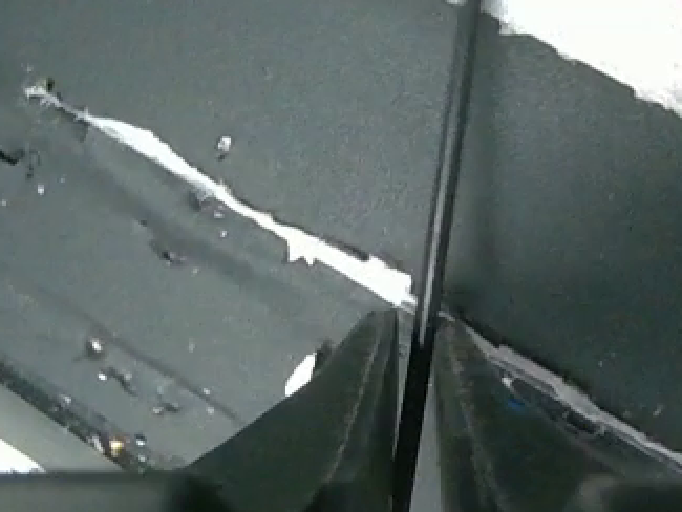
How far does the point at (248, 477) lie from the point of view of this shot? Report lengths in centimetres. 7.8 cm
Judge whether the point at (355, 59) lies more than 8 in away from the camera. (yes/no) no
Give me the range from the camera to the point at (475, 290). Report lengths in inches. 6.1 in
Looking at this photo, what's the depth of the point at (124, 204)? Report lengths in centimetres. 18.0 cm
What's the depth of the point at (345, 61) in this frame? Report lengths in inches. 6.2 in
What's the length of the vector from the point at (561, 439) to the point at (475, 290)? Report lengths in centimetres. 6.9 cm
